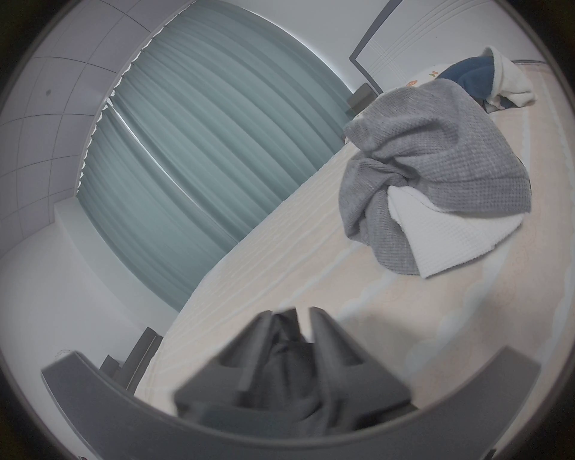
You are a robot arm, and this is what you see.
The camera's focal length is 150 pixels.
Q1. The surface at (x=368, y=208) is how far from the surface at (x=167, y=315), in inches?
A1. ~107.3 inches.

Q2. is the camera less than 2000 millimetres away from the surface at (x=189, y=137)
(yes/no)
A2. Yes.

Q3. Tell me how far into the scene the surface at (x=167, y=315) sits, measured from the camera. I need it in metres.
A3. ~1.742 metres.

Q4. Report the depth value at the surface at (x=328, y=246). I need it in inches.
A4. ~9.9 inches.

